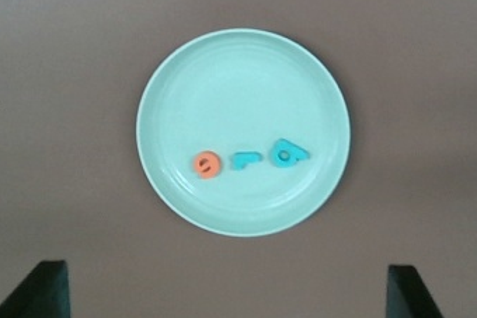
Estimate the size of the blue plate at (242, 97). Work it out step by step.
True size ≈ 19.8 cm
Opposite edges: (136, 133), (350, 133)
Size in the image = 350 − 136 = 214 px
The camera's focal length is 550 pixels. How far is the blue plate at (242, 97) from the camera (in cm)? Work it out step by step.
Depth = focal length × true size / size in the image = 550 × 19.8 / 214 = 50.9 cm
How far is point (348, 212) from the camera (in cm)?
53.3
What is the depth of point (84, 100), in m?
0.532
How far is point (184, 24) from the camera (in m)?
0.516
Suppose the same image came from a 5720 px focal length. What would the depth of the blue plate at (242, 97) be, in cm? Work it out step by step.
Depth = focal length × true size / size in the image = 5720 × 19.8 / 214 = 529.2 cm
